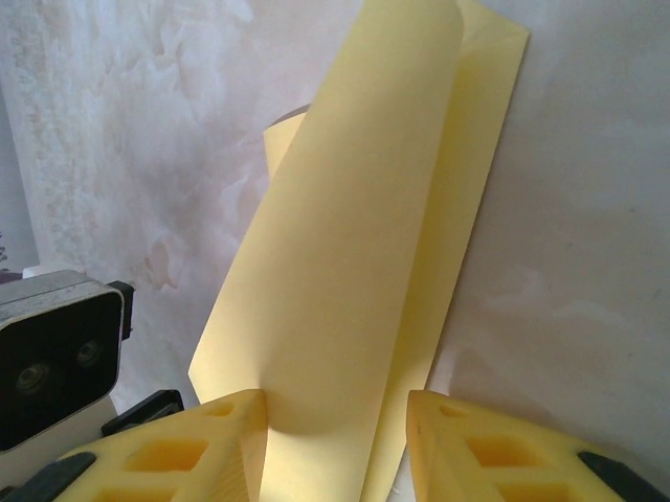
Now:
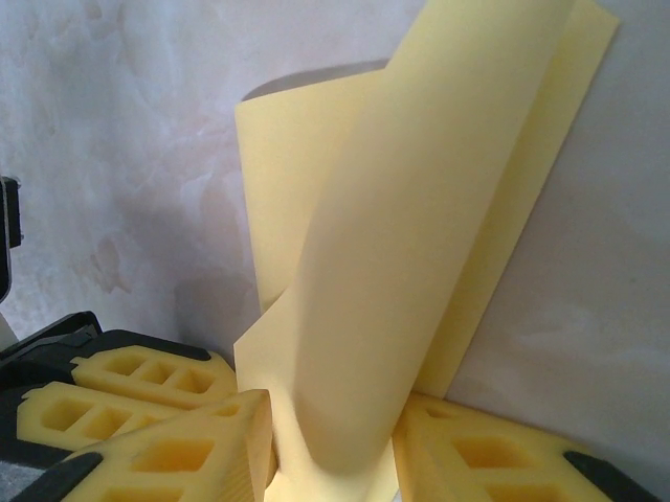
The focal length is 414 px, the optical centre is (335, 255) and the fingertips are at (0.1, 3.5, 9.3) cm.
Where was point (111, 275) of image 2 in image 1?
[161, 274]
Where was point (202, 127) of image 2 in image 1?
[240, 139]
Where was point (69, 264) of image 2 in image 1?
[126, 266]
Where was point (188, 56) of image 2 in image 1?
[231, 81]
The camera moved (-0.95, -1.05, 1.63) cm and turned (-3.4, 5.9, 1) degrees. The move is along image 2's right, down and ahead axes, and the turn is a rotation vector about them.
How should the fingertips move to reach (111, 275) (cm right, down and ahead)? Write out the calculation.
In image 1: (161, 274)
Lens distortion: small
Corrected for the turn = (161, 274) rotated by (3.4, -5.9, -1) degrees = (109, 253)
Parallax in y = 253 - 275 = -22 px
Pixels from centre = 253 - 255 = -2 px
Depth = (focal length * move down - pixels from centre * move ahead) / parallax = (414 * (-1.05) - (-2) * 1.63) / (-22) = (-434.7 - (-3.26)) / (-22) = -431.44 / (-22) = 19.6 cm
Right of the camera = (x - centre x) * depth / focal length = (111 - 335) * 19.6 / 414 = -10.6 cm
Down from the camera = (y - centre y) * depth / focal length = (275 - 255) * 19.6 / 414 = 0.9 cm
From the fingertips = (right, down, depth) - fingertips = (-10.6, 0.9, 19.6) - (0.1, 3.5, 9.3) = (-10.7, -2.6, 10.3) cm
Between the fingers? no
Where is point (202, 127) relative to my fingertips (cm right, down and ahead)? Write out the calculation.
In image 1: (240, 139)
Lens distortion: small
Corrected for the turn = (240, 139) rotated by (3.4, -5.9, -1) degrees = (189, 110)
Parallax in y = 110 - 127 = -17 px
Pixels from centre = 110 - 255 = -145 px
Depth = (focal length * move down - pixels from centre * move ahead) / parallax = (414 * (-1.05) - (-145) * 1.63) / (-17) = (-434.7 - (-236.35)) / (-17) = -198.35 / (-17) = 11.7 cm
Right of the camera = (x - centre x) * depth / focal length = (202 - 335) * 11.7 / 414 = -3.8 cm
Down from the camera = (y - centre y) * depth / focal length = (127 - 255) * 11.7 / 414 = -3.6 cm
From the fingertips = (right, down, depth) - fingertips = (-3.8, -3.6, 11.7) - (0.1, 3.5, 9.3) = (-3.9, -7.1, 2.4) cm
Between the fingers? no
